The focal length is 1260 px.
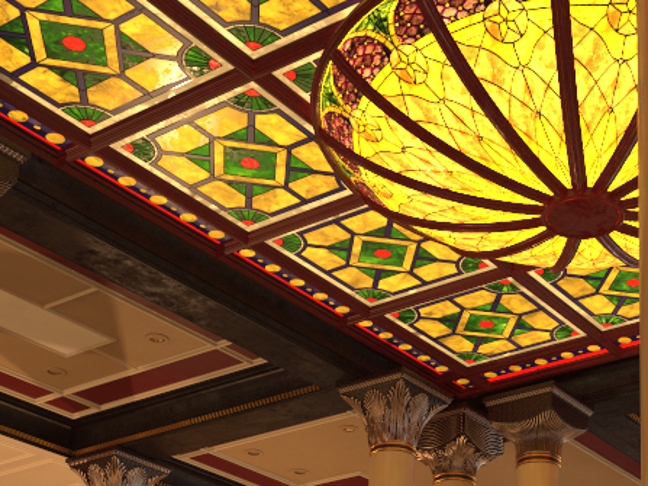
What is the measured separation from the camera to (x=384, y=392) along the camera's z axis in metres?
9.82

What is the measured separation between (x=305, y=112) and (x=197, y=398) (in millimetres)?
4251

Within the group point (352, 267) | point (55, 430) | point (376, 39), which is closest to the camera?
point (376, 39)

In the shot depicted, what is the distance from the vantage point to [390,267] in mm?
9004

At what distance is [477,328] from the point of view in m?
9.72

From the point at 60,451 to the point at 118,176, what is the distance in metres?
4.42

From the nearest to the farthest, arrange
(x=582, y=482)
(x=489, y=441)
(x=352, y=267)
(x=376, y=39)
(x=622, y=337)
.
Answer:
(x=376, y=39) → (x=352, y=267) → (x=622, y=337) → (x=489, y=441) → (x=582, y=482)

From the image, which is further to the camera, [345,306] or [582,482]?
[582,482]

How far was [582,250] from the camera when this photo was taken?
7.52 m

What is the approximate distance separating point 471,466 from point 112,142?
4103mm

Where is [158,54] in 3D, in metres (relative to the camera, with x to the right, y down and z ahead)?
(-0.84, -0.91, 7.23)

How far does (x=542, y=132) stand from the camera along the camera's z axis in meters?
6.61

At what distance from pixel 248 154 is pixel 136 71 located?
2.83 feet

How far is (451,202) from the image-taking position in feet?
24.0

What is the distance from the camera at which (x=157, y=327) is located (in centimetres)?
1014

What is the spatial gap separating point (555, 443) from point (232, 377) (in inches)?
109

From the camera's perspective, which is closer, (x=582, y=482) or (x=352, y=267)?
(x=352, y=267)

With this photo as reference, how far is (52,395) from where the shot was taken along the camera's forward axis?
1146 centimetres

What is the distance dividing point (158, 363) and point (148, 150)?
3084 mm

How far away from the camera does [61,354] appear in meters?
10.7

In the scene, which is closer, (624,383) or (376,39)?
(376,39)

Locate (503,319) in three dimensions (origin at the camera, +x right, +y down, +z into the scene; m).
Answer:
(1.30, 0.53, 9.56)

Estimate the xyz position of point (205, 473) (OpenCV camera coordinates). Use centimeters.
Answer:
(-122, 228, 1297)
